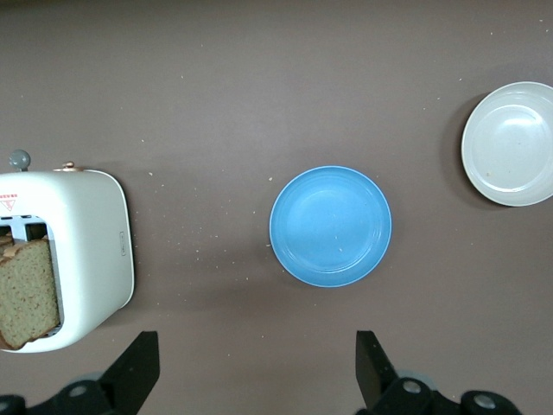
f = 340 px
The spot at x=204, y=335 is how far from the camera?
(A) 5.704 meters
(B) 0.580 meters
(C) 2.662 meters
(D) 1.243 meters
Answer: B
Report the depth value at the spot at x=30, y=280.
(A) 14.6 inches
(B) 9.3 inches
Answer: A
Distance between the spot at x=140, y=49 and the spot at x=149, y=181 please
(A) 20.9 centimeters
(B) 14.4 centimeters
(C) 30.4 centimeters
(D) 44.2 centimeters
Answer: A
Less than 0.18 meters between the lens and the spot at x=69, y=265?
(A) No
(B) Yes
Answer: A
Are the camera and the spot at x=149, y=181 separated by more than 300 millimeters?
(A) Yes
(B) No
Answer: A
